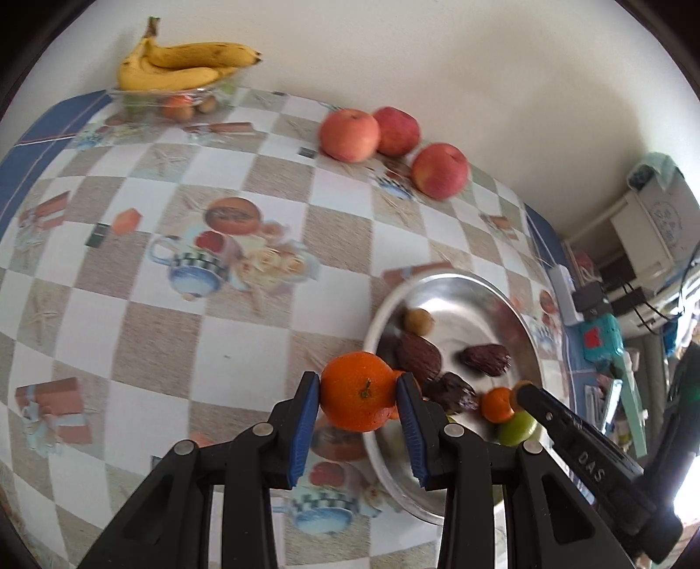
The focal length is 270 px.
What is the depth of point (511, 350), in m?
0.271
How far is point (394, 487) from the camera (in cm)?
14.7
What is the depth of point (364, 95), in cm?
33.4
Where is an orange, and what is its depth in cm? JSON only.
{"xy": [357, 391], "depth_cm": 11.4}
